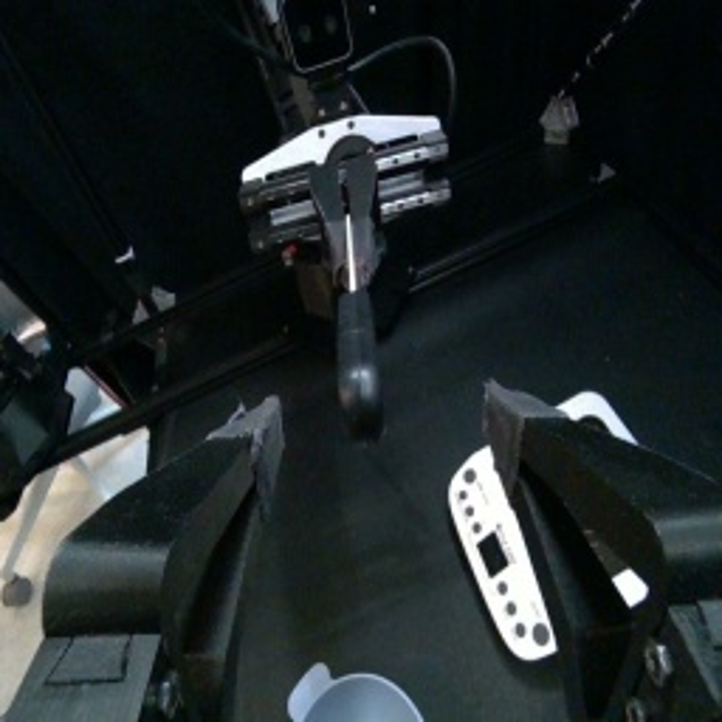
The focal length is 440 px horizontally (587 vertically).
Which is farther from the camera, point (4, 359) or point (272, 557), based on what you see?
point (4, 359)

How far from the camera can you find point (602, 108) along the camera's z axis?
69.8 centimetres

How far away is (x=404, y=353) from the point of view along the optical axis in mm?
609

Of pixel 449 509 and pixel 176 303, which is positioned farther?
pixel 176 303

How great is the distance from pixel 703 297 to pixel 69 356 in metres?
0.954

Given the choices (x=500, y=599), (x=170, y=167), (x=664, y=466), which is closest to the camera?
(x=664, y=466)

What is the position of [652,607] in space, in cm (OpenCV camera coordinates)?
(4.9, 3.1, 7.4)

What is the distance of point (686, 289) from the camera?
553 millimetres

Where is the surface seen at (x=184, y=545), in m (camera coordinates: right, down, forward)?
(-0.032, 0.025, 0.078)

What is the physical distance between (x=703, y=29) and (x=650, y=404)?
0.328 m

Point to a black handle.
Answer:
(353,334)

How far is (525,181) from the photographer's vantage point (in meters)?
0.756

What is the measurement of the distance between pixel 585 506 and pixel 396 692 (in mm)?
313

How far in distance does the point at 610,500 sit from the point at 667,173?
678mm

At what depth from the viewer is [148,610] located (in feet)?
0.229

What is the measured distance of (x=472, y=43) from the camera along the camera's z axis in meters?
0.704

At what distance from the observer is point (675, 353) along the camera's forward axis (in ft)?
1.656

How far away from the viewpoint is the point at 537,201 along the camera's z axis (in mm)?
717
